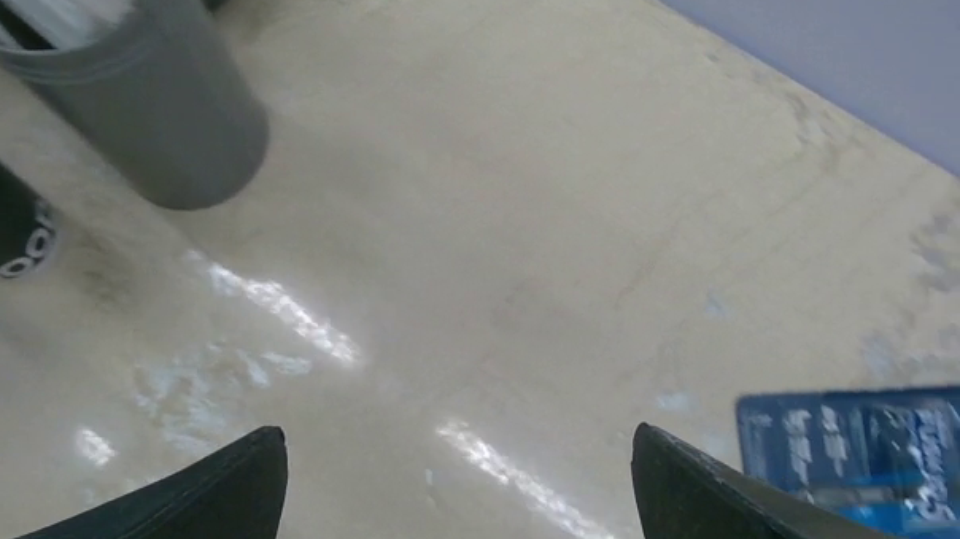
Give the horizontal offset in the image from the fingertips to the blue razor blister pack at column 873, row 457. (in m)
About 0.256 meters to the right.
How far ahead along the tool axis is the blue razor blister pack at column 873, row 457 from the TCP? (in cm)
12.1 centimeters forward.
